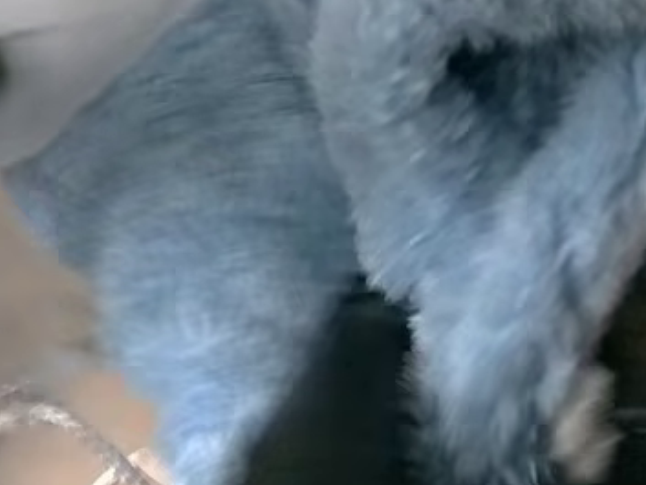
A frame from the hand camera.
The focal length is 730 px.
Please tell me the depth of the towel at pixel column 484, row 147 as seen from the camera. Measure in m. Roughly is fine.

roughly 0.06 metres

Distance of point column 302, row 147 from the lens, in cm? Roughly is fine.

roughly 9 centimetres

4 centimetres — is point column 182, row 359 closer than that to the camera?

no

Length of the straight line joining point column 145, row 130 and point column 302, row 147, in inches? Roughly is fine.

roughly 1 inch

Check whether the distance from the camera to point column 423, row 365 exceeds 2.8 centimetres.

yes

